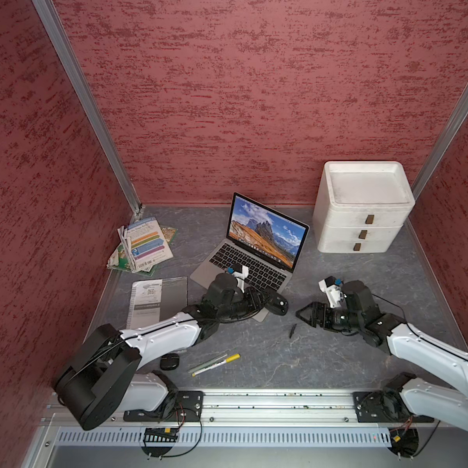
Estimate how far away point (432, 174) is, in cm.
109.9
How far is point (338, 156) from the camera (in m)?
1.07
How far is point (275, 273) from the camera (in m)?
1.01
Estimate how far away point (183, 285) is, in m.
0.97
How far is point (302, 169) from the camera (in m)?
1.12
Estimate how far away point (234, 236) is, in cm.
108.5
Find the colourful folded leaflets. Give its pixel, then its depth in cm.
(144, 244), 107.8 cm
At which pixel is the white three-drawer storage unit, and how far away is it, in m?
(362, 206), 0.899 m
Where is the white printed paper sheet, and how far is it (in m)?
(145, 306), 0.920 m
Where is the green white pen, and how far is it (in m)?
(215, 359), 0.819 m
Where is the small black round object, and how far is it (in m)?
(169, 361), 0.811 m
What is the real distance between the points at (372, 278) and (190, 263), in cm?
66.5
